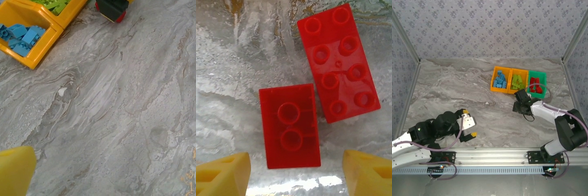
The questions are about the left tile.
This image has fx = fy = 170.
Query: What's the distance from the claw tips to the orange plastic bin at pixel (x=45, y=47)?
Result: 14.4 in
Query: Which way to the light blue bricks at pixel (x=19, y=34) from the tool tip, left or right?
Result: left
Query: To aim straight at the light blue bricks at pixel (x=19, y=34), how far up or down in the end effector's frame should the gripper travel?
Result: up 0.8 in
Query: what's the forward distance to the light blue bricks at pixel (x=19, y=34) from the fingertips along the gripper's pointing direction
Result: 13.8 in
